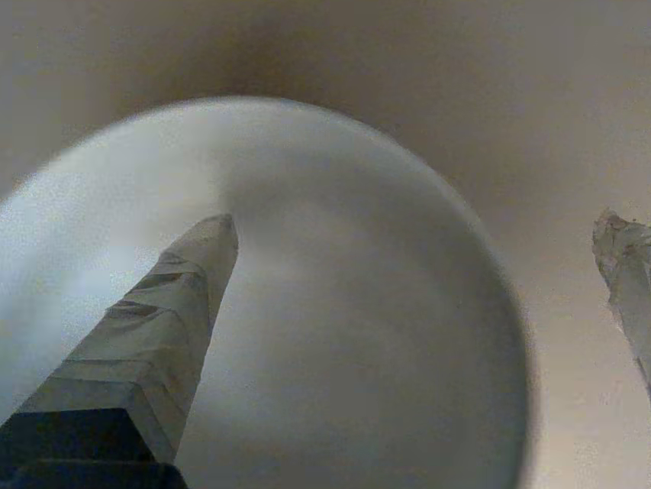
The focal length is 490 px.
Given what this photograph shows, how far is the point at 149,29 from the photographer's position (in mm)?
191

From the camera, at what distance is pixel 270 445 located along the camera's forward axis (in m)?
0.160

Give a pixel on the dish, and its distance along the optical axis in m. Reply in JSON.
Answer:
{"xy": [348, 322], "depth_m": 0.163}

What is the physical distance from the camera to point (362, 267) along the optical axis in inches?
6.38

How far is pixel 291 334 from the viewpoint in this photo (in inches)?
6.47

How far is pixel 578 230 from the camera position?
0.162 metres

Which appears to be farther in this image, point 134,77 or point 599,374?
point 134,77

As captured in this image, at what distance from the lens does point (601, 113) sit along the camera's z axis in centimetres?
16.8

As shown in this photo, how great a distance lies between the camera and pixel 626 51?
16.8cm

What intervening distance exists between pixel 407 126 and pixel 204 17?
0.085 metres

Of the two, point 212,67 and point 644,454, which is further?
point 212,67

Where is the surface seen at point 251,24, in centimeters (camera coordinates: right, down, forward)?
(-2.7, -8.1, 18.6)

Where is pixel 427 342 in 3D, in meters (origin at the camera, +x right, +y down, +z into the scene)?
(0.033, 0.032, 0.158)

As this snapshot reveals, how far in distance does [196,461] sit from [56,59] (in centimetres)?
15.2

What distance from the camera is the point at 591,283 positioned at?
15.7 centimetres

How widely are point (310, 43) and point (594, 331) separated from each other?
0.142 meters

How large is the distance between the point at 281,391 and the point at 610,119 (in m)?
0.149
